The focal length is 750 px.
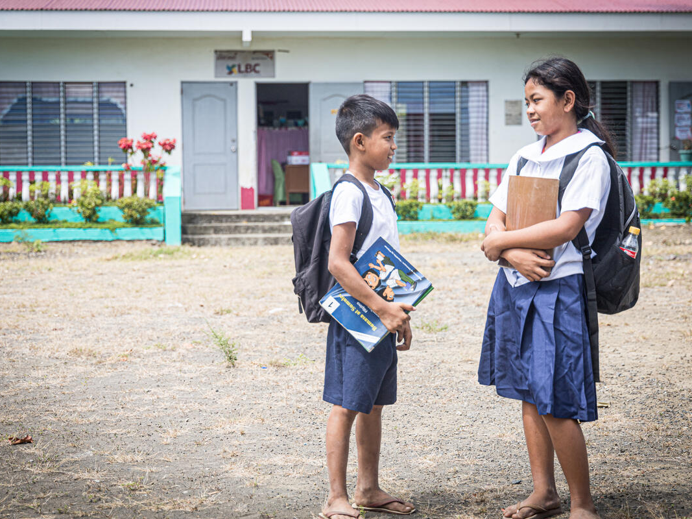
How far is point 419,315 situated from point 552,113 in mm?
3945

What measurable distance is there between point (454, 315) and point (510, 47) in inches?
335

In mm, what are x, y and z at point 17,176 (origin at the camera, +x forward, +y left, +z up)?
(11720, 5126, 1289)

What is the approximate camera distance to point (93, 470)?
299 centimetres

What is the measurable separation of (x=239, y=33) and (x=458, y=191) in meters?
4.49

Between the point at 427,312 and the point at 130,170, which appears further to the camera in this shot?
the point at 130,170

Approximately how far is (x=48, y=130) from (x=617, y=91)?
394 inches

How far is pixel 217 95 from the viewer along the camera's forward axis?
42.5 feet

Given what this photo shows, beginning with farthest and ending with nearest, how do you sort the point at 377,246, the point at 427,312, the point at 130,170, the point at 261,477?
the point at 130,170
the point at 427,312
the point at 261,477
the point at 377,246

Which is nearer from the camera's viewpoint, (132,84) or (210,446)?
(210,446)

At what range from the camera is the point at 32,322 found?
5.97 m

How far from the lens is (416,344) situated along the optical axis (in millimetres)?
5255

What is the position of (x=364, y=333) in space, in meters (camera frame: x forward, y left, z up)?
(2.42, -0.06, -0.24)

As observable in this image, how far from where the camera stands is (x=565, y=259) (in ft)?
7.88

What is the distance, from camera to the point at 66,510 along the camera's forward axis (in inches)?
102

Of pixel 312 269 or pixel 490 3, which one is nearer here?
pixel 312 269

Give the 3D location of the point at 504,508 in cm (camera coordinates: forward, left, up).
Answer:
(259, -54, -86)

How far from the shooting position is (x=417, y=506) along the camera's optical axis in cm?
267

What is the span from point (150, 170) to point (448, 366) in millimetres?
8184

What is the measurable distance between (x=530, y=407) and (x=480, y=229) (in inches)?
388

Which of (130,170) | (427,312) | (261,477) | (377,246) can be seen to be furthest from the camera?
(130,170)

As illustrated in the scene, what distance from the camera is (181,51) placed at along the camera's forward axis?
12834 millimetres

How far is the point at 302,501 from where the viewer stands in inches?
107
